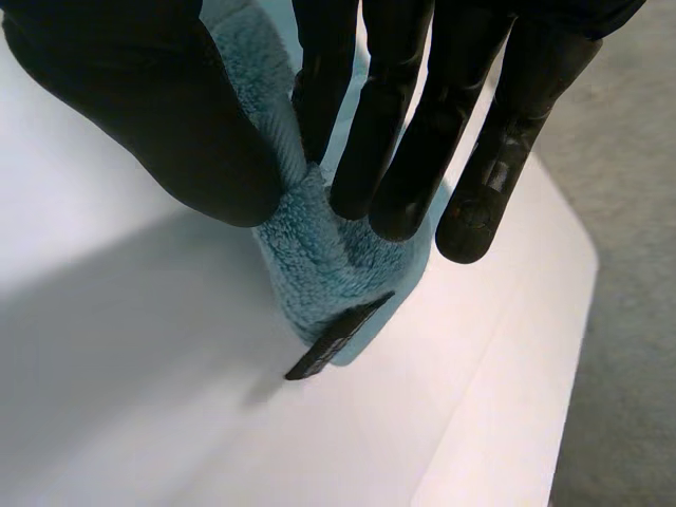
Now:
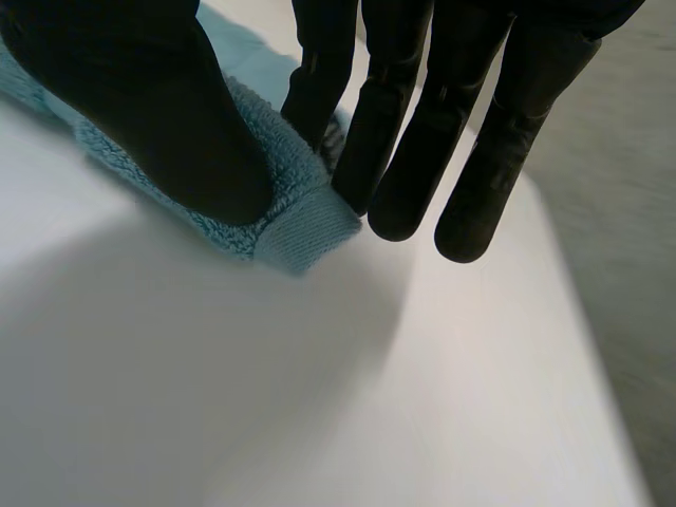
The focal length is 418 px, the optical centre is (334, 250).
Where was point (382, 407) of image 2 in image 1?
[432, 397]
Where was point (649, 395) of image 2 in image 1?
[636, 455]
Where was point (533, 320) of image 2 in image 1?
[535, 375]
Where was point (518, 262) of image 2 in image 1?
[544, 332]
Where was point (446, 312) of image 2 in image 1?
[479, 358]
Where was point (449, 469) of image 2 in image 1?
[452, 433]
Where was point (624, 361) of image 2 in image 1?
[625, 421]
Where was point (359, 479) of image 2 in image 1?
[415, 422]
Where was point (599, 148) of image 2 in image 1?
[668, 249]
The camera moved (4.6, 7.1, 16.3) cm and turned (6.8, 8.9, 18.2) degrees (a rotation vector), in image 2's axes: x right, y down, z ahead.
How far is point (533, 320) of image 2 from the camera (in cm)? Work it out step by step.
Match in image 1: (535, 375)
Lens distortion: small
Corrected for the turn = (535, 375) rotated by (-6.8, -8.9, -18.2) degrees = (501, 362)
Disparity in y = 362 − 320 = 42 px
Pixels from centre = 362 − 250 = 112 px
Depth = (focal length × move down − pixels from centre × move ahead) / disparity = (418 × 7.1 − 112 × 16.3) / 42 = (2967.8 − 1825.6) / 42 = 1142.2 / 42 = 27.2 cm
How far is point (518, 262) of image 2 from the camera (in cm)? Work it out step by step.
Match in image 1: (544, 332)
Lens distortion: small
Corrected for the turn = (544, 332) rotated by (-6.8, -8.9, -18.2) degrees = (494, 319)
Disparity in y = 319 − 262 = 57 px
Pixels from centre = 319 − 250 = 69 px
Depth = (focal length × move down − pixels from centre × move ahead) / disparity = (418 × 7.1 − 69 × 16.3) / 57 = (2967.8 − 1124.7) / 57 = 1843.1 / 57 = 32.3 cm
